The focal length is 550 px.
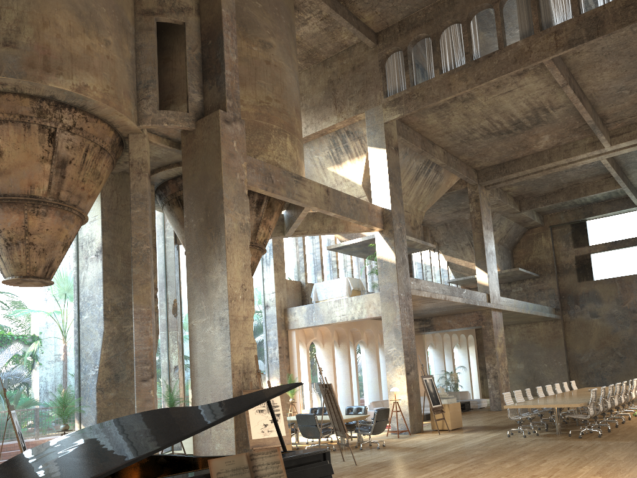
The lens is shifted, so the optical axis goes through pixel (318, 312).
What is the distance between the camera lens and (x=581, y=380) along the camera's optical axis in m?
27.5

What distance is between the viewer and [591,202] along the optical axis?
2694 centimetres

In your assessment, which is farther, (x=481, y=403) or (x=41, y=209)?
(x=481, y=403)

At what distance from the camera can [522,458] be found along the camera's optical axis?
9.69 metres

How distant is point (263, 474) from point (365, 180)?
1649cm

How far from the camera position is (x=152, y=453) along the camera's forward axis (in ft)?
6.91

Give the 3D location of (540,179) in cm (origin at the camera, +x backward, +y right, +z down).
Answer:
(-2309, 937, -563)

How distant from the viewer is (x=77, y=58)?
8.67 metres

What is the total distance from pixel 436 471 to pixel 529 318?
19505 millimetres

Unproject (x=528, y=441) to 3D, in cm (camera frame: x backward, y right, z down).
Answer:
(-1178, 452, 277)

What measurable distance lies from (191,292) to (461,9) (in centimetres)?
1068

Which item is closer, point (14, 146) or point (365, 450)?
point (14, 146)

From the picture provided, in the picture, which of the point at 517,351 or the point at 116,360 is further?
the point at 517,351

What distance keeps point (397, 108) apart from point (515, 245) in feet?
54.4

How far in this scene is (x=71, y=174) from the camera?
9326 millimetres

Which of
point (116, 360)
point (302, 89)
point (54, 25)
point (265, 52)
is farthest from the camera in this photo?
point (302, 89)

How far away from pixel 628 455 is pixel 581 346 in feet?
65.8

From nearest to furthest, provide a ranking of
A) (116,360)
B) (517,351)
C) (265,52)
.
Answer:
(116,360), (265,52), (517,351)

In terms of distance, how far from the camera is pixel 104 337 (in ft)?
36.9

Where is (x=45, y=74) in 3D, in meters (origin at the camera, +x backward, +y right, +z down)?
(-8.31, -4.16, -3.62)

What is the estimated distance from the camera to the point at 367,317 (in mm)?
16122

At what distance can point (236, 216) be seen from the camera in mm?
9649

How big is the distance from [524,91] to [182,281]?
45.3 metres
